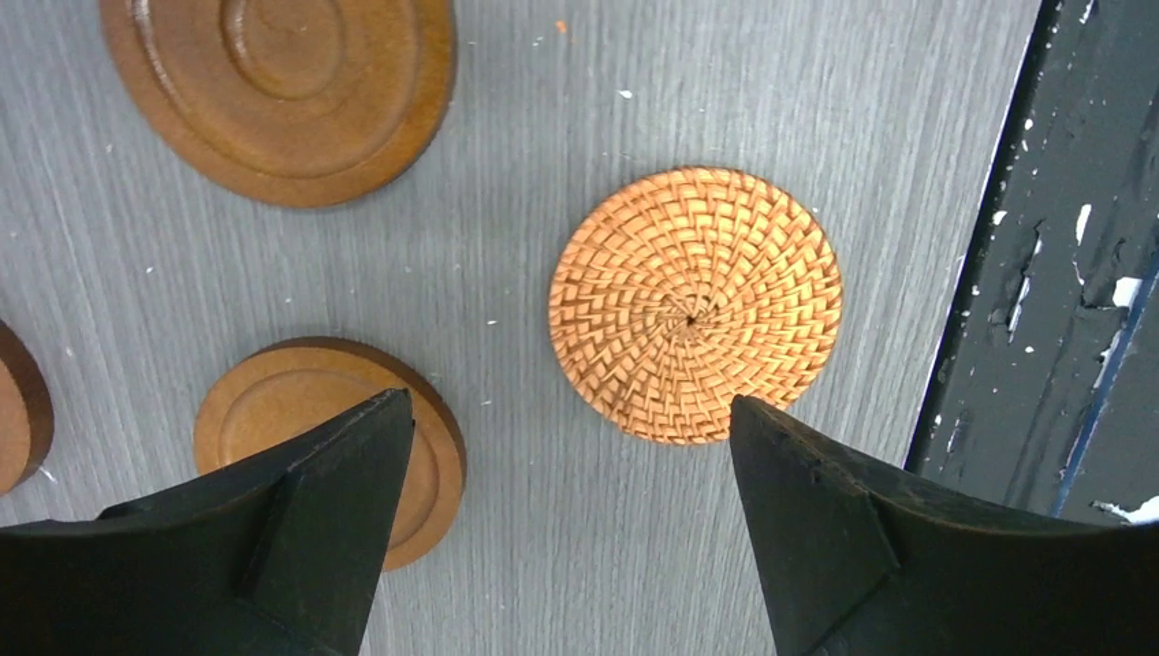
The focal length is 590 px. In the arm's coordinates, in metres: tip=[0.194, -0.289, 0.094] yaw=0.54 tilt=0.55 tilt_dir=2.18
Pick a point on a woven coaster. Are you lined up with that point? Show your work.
Woven coaster: pixel (693, 304)
Spot straight below the gripper: (580, 316)
Error right in the picture ≈ 0.042 m
Error up in the picture ≈ 0.005 m
Picture right, in the arm's axes = (cos(yaw), sin(yaw)) = (cos(0.54), sin(0.54)) = (0.858, 0.514)
Picture up, in the arm's axes = (-sin(yaw), cos(yaw)) = (-0.514, 0.858)
Move = error right · picture right + error up · picture up = 0.042 · (0.858, 0.514) + 0.005 · (-0.514, 0.858) = (0.033, 0.026) m
Target = tip + move = (0.194, -0.289) + (0.033, 0.026) = (0.227, -0.263) m
Length of the move = √(0.033² + 0.026²) = 0.042 m
Lined up (within 0.02 m)? 0.042 ≥ 0.02, so no
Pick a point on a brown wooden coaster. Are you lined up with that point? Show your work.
Brown wooden coaster: pixel (291, 89)
Spot straight below the gripper: (580, 316)
Error right in the picture ≈ -0.095 m
Error up in the picture ≈ 0.078 m
Picture right, in the arm's axes = (cos(yaw), sin(yaw)) = (cos(0.54), sin(0.54)) = (0.858, 0.514)
Picture up, in the arm's axes = (-sin(yaw), cos(yaw)) = (-0.514, 0.858)
Move = error right · picture right + error up · picture up = -0.095 · (0.858, 0.514) + 0.078 · (-0.514, 0.858) = (-0.122, 0.018) m
Target = tip + move = (0.194, -0.289) + (-0.122, 0.018) = (0.072, -0.271) m
Length of the move = √((-0.122)² + 0.018²) = 0.123 m
Lined up (within 0.02 m)? 0.123 ≥ 0.02, so no
